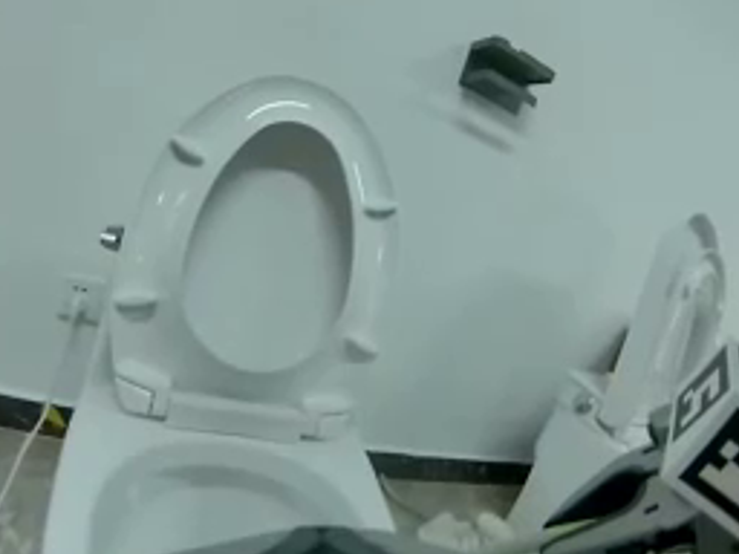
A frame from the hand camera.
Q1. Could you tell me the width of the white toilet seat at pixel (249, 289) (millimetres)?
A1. 333 millimetres

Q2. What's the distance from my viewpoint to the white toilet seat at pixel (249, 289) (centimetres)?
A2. 57 centimetres

